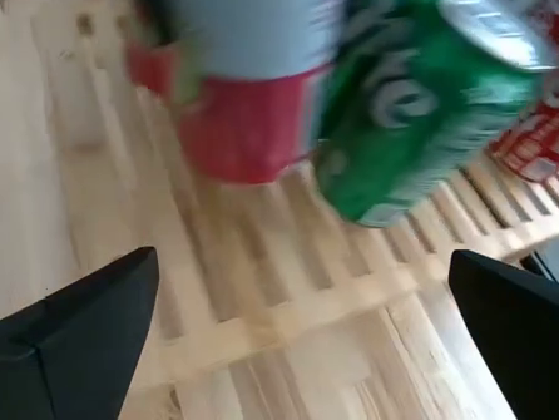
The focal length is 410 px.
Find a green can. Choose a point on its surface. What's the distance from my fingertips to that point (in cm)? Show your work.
Where the fingertips would meet: pixel (315, 263), depth: about 10.9 cm
Green can: pixel (448, 85), depth: about 16.0 cm
Ahead = object depth - fingertip depth = 16.0 - 10.9 = 5.1 cm
Right of the fingertips: about 5.8 cm
Down from the fingertips: about -6.2 cm
Straight-line distance = sqrt(ahead^2 + right^2 + down^2) = sqrt(5.1^2 + 5.8^2 + (-6.2)^2) = 9.9 cm
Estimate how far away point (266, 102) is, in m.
0.146
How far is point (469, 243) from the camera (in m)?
0.271
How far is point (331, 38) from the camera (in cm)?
14.9
